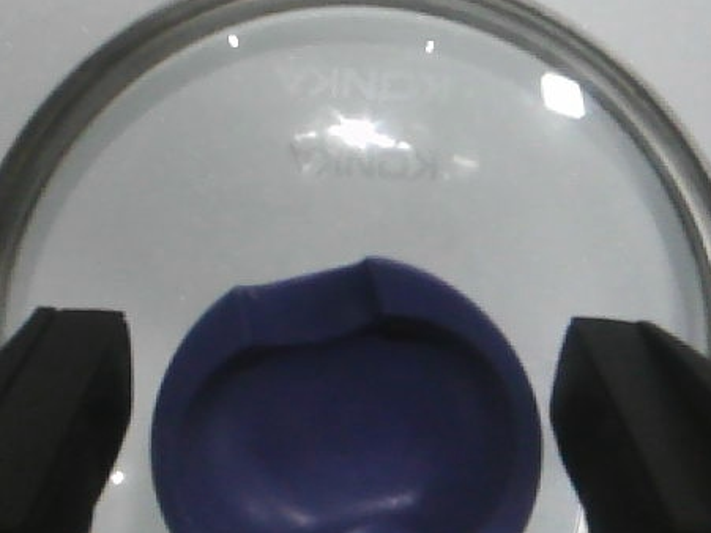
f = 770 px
Between pixel x=454, y=114 and pixel x=60, y=387, what's closest to the camera?
Answer:
Closer: pixel x=60, y=387
closest to cam between pixel x=560, y=26 and pixel x=7, y=467?
Answer:
It looks like pixel x=7, y=467 is nearer.
Is pixel x=580, y=169 less than 80 millimetres from the camera?
Answer:
No.
Give the depth of pixel x=237, y=142 relative to the camera. Measure in millimeters.
Answer:
Pixel x=237, y=142 sits about 177 millimetres away.
What distance separates pixel x=357, y=273 from the camera in millimeters?
Answer:
It's about 122 millimetres away.
